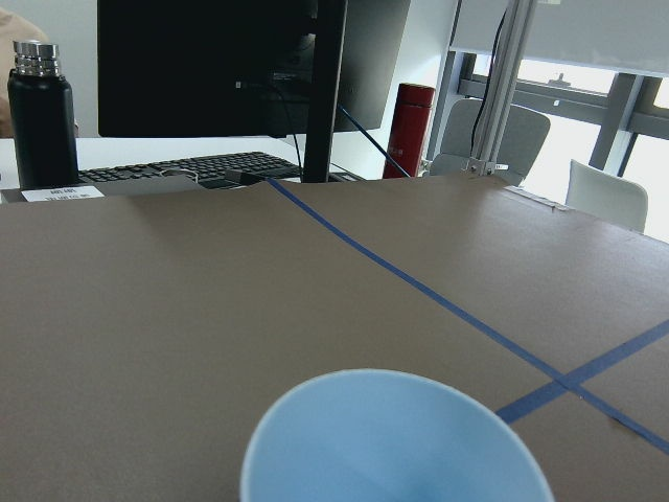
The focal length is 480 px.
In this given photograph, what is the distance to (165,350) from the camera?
0.279m

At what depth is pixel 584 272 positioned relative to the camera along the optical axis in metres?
0.476

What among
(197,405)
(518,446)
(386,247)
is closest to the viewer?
(518,446)

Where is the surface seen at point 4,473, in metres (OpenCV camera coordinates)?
(-0.134, 0.091, 0.194)

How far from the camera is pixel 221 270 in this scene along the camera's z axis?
0.378m

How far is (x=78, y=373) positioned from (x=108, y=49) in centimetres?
42.6

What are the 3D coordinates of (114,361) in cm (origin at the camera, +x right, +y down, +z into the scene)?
(-12.1, 6.2, 26.5)

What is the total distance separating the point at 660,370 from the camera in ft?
1.084

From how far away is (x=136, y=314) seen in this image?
0.308 metres

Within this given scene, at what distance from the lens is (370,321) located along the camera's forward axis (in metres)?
0.338

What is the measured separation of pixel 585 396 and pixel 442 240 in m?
0.238

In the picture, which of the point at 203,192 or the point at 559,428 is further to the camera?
the point at 203,192

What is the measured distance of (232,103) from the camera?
66.1 centimetres

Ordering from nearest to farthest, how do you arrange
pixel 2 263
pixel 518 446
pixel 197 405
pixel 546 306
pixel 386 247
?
pixel 518 446 < pixel 197 405 < pixel 2 263 < pixel 546 306 < pixel 386 247

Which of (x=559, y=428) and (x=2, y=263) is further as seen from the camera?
(x=2, y=263)

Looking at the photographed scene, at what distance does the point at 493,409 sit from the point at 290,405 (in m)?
0.144

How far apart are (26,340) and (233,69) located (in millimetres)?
473

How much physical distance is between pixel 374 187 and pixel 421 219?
114 mm

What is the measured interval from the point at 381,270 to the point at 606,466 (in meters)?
0.221

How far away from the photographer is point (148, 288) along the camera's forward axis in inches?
13.35

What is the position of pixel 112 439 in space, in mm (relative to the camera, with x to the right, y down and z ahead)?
(-100, 86, 216)

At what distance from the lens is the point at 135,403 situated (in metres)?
0.238

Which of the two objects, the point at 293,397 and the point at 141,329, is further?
the point at 141,329
